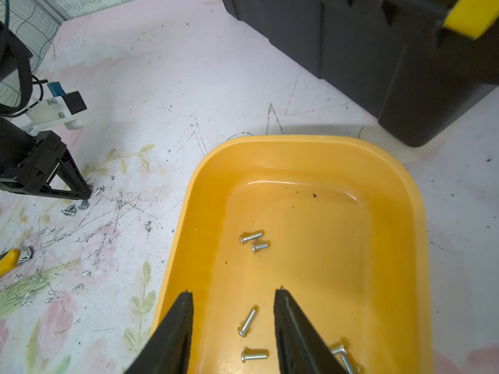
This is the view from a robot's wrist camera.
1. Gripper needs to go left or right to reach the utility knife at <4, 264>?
Measured against the claw, the utility knife at <4, 264> lies left.
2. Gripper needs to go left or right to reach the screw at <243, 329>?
Measured against the claw, the screw at <243, 329> lies right.
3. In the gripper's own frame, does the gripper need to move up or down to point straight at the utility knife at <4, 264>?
For pointing at the utility knife at <4, 264>, the required vertical shift in the gripper's own frame is down.
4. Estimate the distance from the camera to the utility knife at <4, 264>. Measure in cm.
The utility knife at <4, 264> lies at roughly 33.3 cm from the camera.
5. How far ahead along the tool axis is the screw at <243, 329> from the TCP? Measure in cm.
Along the gripper's pointing direction, the screw at <243, 329> lies ahead of the fingertips by 5.2 cm.
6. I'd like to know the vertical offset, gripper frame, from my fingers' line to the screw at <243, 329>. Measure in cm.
For the arm to point straight at the screw at <243, 329>, its up/down shift in the gripper's own frame is 10.6 cm down.
